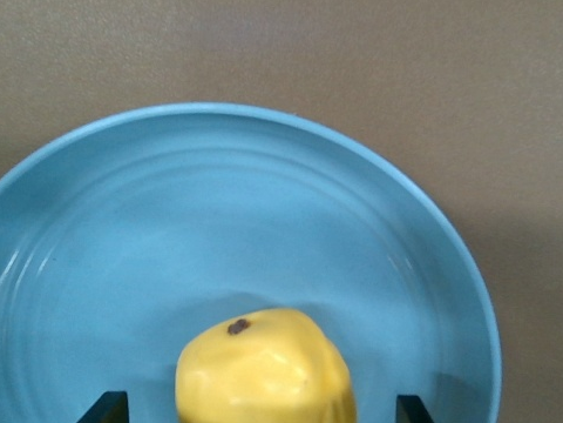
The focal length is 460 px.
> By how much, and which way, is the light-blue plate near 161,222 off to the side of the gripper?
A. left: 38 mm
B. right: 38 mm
A
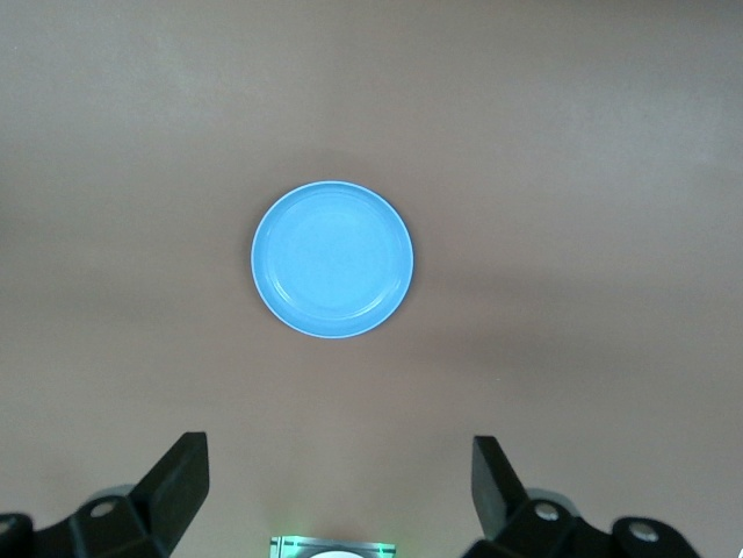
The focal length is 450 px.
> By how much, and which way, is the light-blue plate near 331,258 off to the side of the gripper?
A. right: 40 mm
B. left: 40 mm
B
